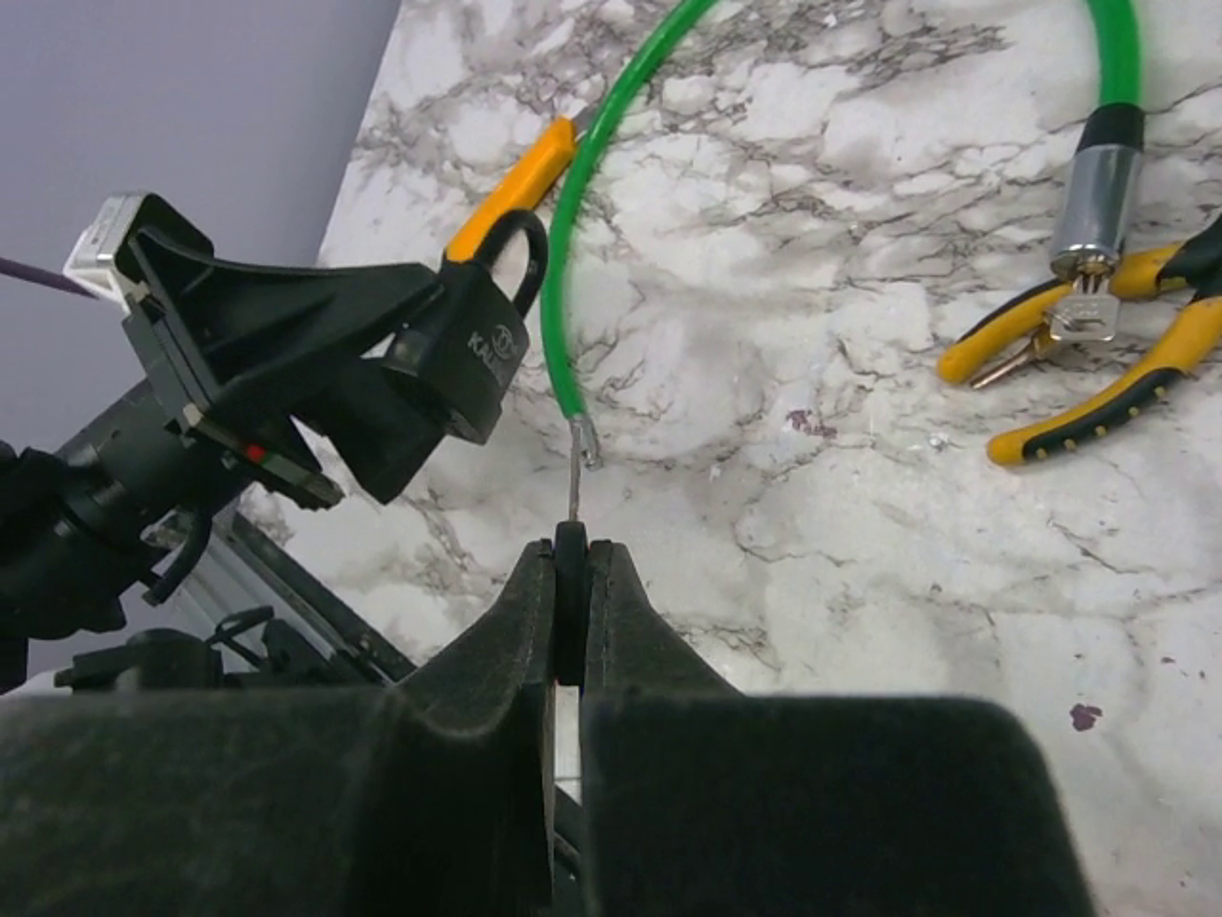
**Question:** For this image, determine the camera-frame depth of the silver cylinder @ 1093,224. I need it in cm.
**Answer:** 23.5

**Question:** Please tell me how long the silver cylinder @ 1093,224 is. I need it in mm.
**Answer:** 42

